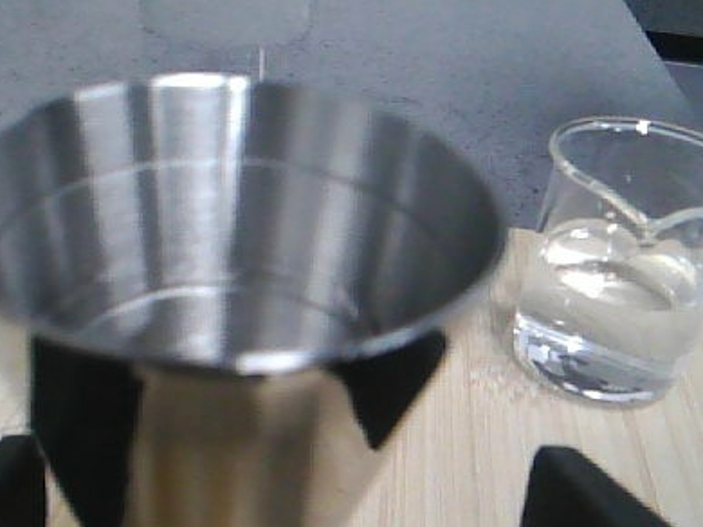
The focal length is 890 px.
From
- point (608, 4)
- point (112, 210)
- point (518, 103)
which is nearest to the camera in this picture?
point (112, 210)

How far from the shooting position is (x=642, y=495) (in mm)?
212

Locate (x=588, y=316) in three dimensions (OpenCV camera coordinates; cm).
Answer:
(6.0, 1.3, 23.1)

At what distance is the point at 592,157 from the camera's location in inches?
9.32

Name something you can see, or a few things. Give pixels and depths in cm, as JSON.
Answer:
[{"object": "jigger", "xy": [228, 342], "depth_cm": 10.4}]

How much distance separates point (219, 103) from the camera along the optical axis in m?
0.092

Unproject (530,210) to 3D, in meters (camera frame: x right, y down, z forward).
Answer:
(0.072, -0.022, 0.366)

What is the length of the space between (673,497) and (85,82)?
0.330m

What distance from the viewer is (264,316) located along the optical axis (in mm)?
103

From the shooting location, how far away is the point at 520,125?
44.1 centimetres

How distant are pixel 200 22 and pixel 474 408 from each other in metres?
0.365

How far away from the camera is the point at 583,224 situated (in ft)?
0.728

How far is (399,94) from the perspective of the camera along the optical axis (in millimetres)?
458

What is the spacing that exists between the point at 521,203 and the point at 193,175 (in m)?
0.290

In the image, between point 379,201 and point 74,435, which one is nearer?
point 74,435

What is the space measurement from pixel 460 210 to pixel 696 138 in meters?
0.175

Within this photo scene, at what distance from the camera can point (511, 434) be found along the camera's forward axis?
22.4cm

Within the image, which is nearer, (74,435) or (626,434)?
(74,435)
